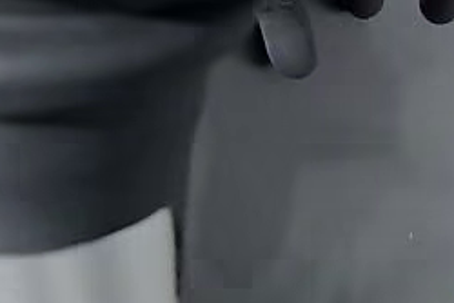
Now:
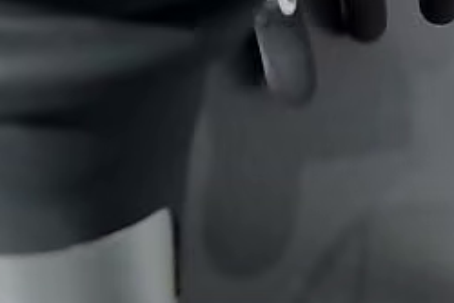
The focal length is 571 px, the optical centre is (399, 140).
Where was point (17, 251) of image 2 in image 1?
on the gripper
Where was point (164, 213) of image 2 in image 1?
on the gripper
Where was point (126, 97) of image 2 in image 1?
on the gripper
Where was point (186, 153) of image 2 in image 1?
on the gripper
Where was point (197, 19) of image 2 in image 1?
on the gripper
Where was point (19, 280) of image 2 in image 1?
on the gripper
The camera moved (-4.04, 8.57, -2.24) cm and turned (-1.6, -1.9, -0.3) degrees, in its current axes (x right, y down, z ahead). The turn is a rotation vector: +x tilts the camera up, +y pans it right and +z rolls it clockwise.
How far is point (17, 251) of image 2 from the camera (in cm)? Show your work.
Same point in image 1: it moves with the camera, so can't triangulate
Depth ≈ 6.6 cm
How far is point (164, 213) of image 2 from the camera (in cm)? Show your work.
Same point in image 1: it moves with the camera, so can't triangulate
Depth ≈ 7.7 cm
